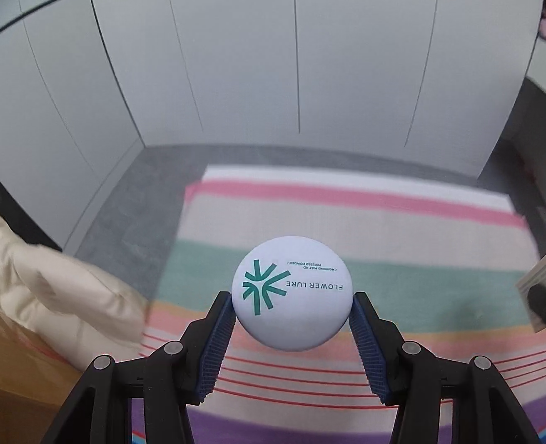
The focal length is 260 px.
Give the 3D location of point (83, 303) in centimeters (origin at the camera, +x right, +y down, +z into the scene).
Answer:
(-22.7, 9.1, 23.1)

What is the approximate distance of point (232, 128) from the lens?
3.687ft

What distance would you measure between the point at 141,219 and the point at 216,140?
0.524 m

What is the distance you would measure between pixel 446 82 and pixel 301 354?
3.295 feet

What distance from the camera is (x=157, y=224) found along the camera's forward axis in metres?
0.955

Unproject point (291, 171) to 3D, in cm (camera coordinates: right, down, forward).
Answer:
(2.8, -7.6, 38.1)

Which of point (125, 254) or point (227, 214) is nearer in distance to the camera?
point (227, 214)

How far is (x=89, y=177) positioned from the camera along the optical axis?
0.964 meters

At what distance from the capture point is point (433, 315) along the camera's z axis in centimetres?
23.1

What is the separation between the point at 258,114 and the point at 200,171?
0.360m

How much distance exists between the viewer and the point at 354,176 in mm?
366

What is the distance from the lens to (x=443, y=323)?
223 millimetres

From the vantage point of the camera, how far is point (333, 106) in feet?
3.045

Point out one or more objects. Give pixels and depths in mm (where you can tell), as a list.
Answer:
- cream cushion (42, 277)
- striped rug (333, 223): 319 mm
- round white powder compact (292, 292): 107 mm
- brown cardboard box (1, 369)

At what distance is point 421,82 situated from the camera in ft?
2.384

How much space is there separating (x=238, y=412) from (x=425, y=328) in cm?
21.3

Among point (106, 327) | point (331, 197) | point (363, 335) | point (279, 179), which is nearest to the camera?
point (363, 335)

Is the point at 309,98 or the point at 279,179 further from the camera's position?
the point at 309,98
